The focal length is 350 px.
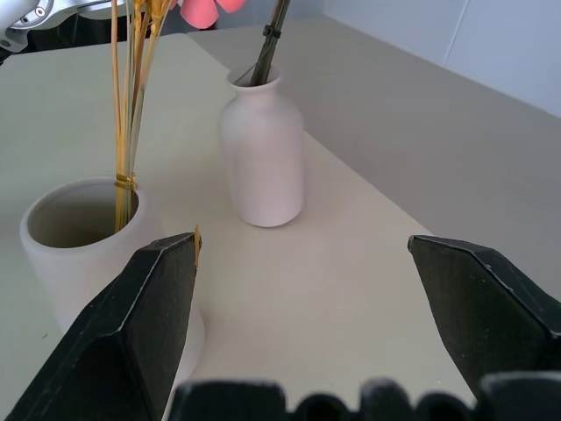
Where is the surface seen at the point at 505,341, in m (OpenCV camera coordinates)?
(0.044, 0.025, 0.065)

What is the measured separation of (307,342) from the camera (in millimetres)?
261

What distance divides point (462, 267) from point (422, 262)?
0.020 m

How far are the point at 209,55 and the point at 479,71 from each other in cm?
50.5

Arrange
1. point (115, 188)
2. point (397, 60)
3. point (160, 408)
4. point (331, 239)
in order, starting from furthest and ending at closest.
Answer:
point (397, 60), point (331, 239), point (115, 188), point (160, 408)

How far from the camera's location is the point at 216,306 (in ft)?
0.912

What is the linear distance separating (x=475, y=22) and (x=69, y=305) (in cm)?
72.5

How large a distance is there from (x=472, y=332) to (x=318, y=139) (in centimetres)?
42.0

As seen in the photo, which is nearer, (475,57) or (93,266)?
(93,266)

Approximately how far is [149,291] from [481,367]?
70mm

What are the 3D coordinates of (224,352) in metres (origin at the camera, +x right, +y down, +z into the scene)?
(-0.038, 0.105, 0.251)

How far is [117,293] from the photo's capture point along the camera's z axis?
0.065 meters

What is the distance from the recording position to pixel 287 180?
310 millimetres

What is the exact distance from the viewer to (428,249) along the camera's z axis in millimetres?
93

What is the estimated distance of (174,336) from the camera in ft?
0.263

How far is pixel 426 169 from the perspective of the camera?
17.30 inches

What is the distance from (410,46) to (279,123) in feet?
1.944

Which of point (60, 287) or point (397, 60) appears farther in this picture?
point (397, 60)

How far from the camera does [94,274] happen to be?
148mm

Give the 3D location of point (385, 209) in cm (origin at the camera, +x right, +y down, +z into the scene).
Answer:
(12.0, 0.1, 38.2)

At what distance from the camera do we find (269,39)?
9.32 inches

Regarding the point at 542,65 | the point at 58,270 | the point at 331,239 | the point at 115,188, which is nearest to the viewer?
the point at 58,270

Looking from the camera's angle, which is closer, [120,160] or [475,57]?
[120,160]
